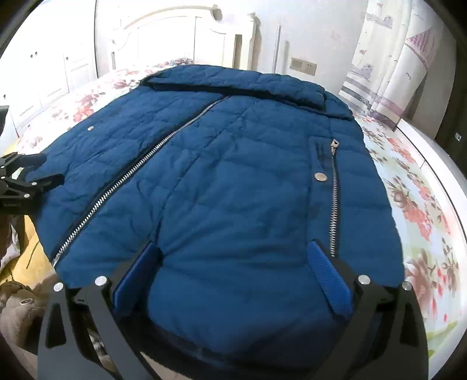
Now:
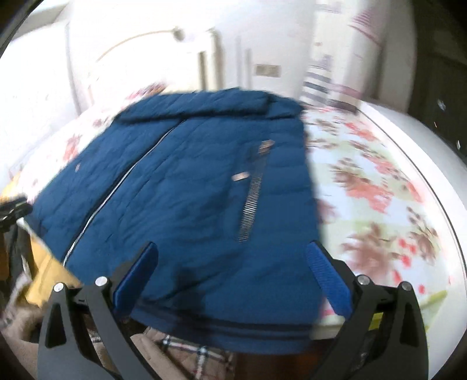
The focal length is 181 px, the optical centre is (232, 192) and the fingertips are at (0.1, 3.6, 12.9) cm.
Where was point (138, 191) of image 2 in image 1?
[184, 172]
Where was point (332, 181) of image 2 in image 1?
[392, 200]
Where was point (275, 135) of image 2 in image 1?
[337, 136]
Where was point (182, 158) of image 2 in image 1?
[240, 138]
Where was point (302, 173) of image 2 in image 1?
[378, 187]
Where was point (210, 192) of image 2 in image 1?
[291, 191]
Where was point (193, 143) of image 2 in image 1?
[249, 123]
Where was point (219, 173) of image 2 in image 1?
[294, 168]
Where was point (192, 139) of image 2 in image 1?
[247, 118]
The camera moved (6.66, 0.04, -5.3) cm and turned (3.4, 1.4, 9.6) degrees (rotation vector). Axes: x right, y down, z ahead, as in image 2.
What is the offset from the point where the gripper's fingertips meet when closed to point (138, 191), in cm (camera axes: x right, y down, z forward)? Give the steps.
In image 1: (184, 172)
Lens distortion: too large to triangulate
Estimated depth ≈ 19.6 cm
Right of the camera ≈ -11.3 cm
Down from the camera ≈ -0.1 cm
Offset = (right, down, depth) − fingertips = (-11.3, -0.1, 19.6) − (0.1, 3.6, 12.9) = (-11.4, -3.7, 6.7) cm
Between the fingers? no
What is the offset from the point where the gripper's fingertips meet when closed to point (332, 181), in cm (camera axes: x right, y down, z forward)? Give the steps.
In image 1: (392, 200)
Lens distortion: too large to triangulate
Estimated depth ≈ 23.1 cm
Right of the camera ≈ 14.2 cm
Down from the camera ≈ -1.5 cm
Offset = (right, down, depth) − fingertips = (14.2, -1.5, 23.1) − (0.1, 3.6, 12.9) = (14.1, -5.1, 10.2) cm
Between the fingers? no
